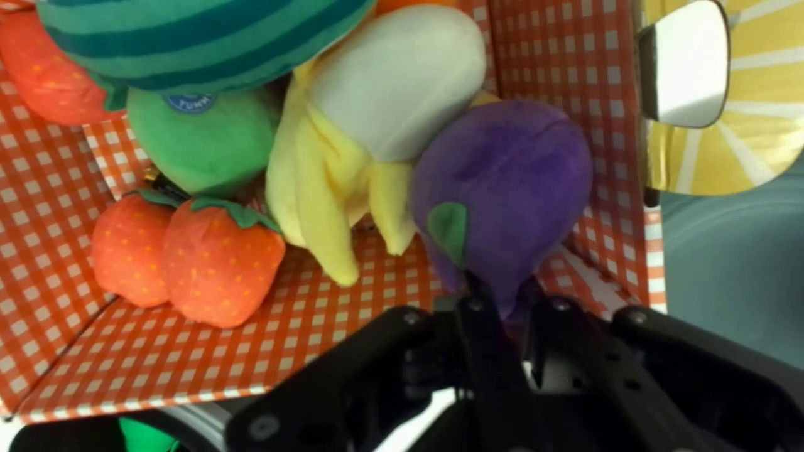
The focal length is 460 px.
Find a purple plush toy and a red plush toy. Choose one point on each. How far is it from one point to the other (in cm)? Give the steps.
Purple plush toy: pixel (500, 186), depth ≈ 13.8 cm
Red plush toy: pixel (224, 245), depth ≈ 18.5 cm
Difference in the image plane ≈ 10.3 cm
Depth difference = 18.5 - 13.8 = 4.7 cm
Straight-line distance = √(difference in the image plane² + depth difference²) = √(10.3² + 4.7²) = 11.3 cm
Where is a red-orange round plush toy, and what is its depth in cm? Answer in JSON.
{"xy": [63, 96], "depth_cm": 19.1}
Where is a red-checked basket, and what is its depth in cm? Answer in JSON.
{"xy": [102, 356], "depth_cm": 20.7}
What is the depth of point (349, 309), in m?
0.200
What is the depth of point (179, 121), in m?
0.175
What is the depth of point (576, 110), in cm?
17.5
